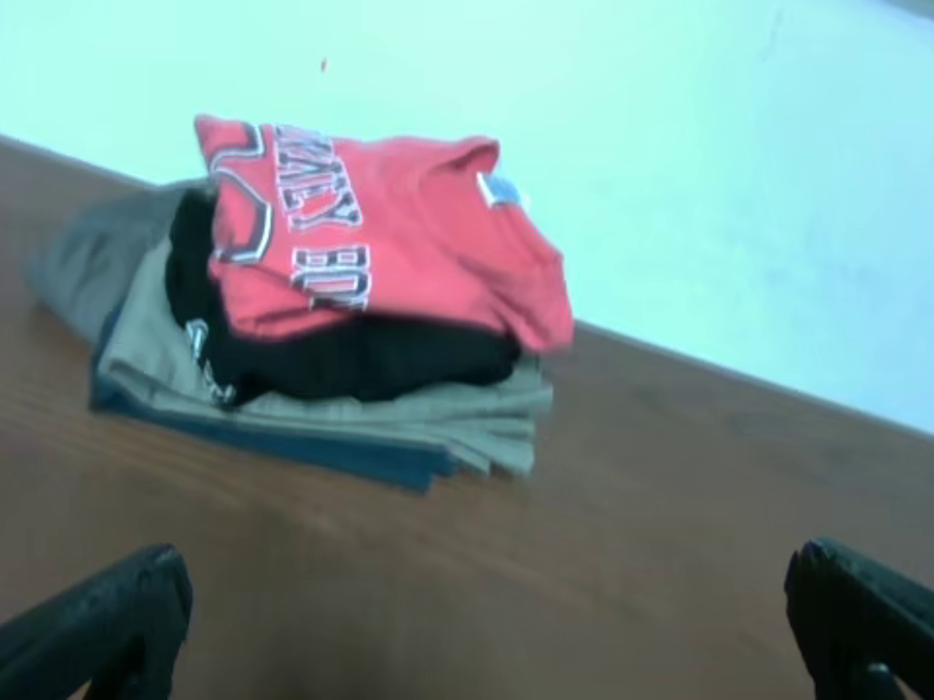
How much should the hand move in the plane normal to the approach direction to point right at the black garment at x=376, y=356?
left 6.9 centimetres, down 9.9 centimetres

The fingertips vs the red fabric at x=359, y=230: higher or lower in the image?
lower

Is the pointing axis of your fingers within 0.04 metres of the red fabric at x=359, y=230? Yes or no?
no

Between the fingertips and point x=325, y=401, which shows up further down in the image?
the fingertips

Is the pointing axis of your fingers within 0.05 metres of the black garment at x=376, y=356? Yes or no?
no

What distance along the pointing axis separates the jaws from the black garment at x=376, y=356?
approx. 27.2 centimetres

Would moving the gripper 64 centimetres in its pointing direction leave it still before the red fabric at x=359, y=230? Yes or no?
no

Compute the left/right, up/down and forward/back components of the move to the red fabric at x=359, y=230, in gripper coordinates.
left 8.1 centimetres, down 3.2 centimetres, forward 31.3 centimetres

